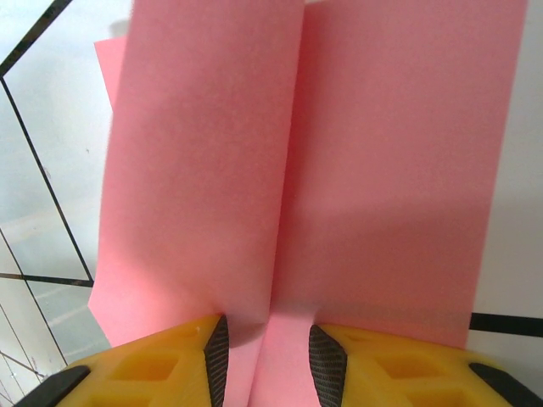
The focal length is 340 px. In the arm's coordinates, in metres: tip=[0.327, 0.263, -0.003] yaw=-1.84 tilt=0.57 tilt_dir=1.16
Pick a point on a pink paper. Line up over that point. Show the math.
Pink paper: pixel (197, 154)
Going straight down, the gripper lands at: (281, 327)
Gap right in the image: about -0.019 m
Gap up in the image: about 0.049 m
Image right, in the arm's axes = (cos(yaw), sin(yaw)) = (cos(-1.84), sin(-1.84)) = (-0.266, -0.964)
Image up, in the arm's axes = (-sin(yaw), cos(yaw)) = (0.964, -0.266)
Move = gap right * image right + gap up * image up = -0.019 * (-0.266, -0.964) + 0.049 * (0.964, -0.266) = (0.052, 0.005) m
Target = tip + move = (0.327, 0.263) + (0.052, 0.005) = (0.379, 0.268) m
Length of the move = sqrt(0.052^2 + 0.005^2) = 0.052 m
Lined up before the move (within 0.02 m)? 0.052 >= 0.02, so no
